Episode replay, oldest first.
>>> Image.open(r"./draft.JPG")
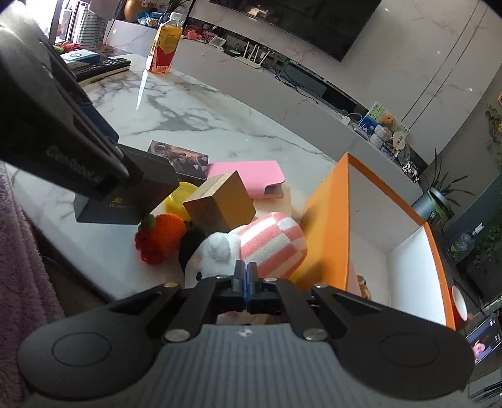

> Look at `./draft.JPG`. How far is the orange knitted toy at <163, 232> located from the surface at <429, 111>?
about 7.1 ft
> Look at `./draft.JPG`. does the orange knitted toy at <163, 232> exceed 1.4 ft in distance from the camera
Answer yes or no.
no
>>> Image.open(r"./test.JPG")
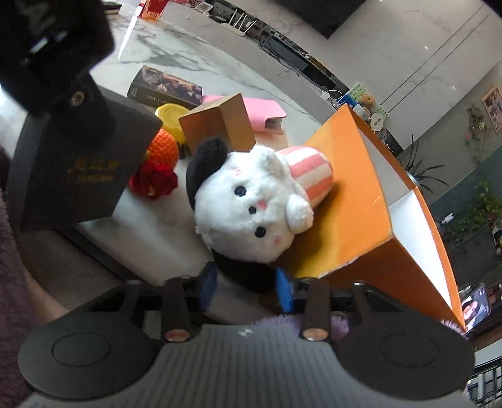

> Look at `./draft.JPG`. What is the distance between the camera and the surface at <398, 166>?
about 5.3 ft
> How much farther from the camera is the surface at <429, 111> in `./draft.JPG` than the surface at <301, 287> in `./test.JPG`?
4.3 ft
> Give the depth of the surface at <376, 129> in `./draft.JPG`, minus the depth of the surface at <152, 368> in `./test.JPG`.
5.2 ft
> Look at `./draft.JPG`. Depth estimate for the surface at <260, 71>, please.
about 5.2 ft
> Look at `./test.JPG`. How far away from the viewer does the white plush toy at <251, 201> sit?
about 0.5 ft
